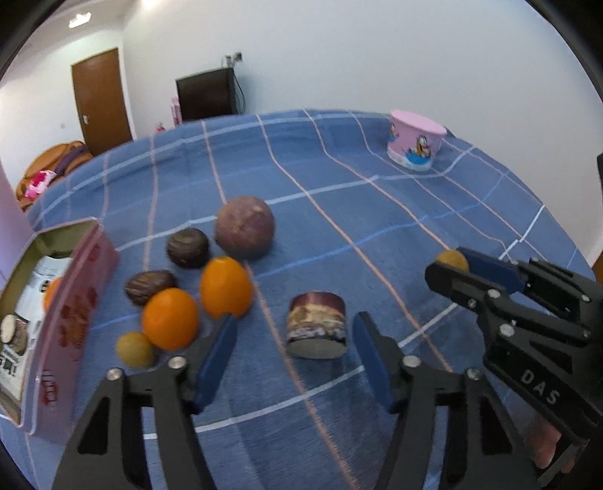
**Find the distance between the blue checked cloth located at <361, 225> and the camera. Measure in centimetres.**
21.4 centimetres

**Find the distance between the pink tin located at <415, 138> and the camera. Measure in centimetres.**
29.1 centimetres

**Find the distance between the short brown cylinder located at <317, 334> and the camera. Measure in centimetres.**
10.8 centimetres

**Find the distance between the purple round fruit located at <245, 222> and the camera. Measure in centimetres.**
15.4 centimetres

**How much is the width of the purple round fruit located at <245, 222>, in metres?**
0.044 metres

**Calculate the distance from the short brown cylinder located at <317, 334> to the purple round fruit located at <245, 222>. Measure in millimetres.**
89 millimetres

